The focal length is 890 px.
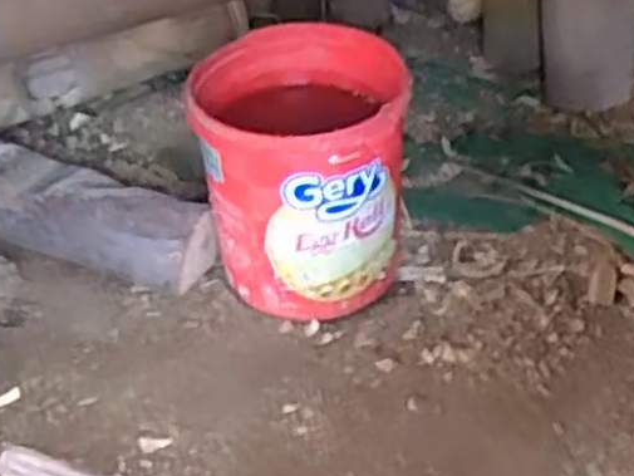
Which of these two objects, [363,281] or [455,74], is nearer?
[363,281]

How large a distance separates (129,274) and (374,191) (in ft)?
0.630

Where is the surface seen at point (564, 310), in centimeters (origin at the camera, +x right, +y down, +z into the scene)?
(17.5, 5.1, 63.0)

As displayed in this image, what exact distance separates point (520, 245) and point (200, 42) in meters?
0.356

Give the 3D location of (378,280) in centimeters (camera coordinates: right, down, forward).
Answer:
(4.4, 3.0, 63.7)

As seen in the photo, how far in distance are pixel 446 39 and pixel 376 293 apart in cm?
40.0

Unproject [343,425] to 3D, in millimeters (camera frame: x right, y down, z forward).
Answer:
(17, 116, 560)

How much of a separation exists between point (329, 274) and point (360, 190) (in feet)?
0.224

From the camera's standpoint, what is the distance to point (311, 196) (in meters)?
0.551

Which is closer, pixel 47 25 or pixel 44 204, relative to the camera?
pixel 47 25

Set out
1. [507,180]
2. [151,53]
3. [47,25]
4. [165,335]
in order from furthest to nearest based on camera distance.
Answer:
[151,53]
[507,180]
[165,335]
[47,25]

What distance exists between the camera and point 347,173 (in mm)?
545

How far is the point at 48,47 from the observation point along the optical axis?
55.7 centimetres

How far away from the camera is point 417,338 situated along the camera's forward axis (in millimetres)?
614

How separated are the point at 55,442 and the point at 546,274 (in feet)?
1.175

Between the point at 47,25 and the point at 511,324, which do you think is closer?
the point at 47,25

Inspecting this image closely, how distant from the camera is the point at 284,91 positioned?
0.646m

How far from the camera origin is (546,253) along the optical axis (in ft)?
2.200

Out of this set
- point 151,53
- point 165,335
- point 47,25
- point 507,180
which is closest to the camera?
point 47,25

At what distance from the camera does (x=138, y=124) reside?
0.772 m

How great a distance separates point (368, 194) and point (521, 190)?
0.641ft

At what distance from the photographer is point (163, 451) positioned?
0.548 meters

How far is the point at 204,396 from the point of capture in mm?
577
